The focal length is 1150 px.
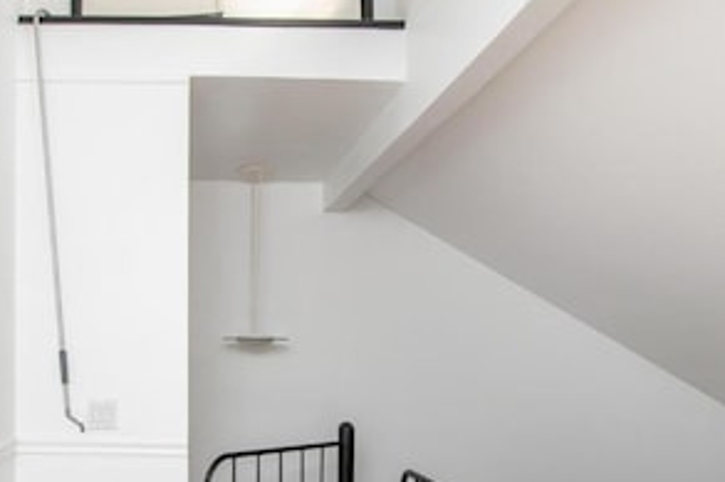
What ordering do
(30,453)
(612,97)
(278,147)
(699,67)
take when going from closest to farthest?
1. (699,67)
2. (612,97)
3. (30,453)
4. (278,147)

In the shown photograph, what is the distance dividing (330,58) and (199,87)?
583 millimetres

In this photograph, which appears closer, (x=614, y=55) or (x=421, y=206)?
(x=614, y=55)

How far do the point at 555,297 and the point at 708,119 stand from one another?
3.27 m

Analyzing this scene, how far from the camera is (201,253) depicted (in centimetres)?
639

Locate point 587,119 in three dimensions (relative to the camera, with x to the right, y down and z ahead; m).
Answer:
(0.69, -0.37, 3.49)

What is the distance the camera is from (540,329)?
6417 mm

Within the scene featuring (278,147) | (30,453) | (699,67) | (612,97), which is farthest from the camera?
(278,147)

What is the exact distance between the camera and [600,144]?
3588 mm

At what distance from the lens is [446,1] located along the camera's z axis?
366cm

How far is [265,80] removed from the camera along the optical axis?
4.45 meters

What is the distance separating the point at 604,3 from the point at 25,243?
2.50 metres

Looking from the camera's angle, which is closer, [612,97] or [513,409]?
[612,97]

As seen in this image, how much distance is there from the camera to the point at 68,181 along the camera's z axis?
444 centimetres

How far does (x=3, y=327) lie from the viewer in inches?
165

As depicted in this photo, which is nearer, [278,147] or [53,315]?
[53,315]

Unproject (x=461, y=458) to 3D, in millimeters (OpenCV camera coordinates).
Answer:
(559, 1226, 6465)

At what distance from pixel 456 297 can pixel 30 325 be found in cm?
270

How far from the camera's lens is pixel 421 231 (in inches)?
257

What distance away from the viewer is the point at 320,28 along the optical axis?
436cm

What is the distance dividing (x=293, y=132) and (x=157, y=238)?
107cm

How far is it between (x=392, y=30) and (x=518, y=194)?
870 millimetres

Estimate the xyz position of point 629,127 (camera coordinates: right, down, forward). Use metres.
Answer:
(0.78, -0.33, 3.32)
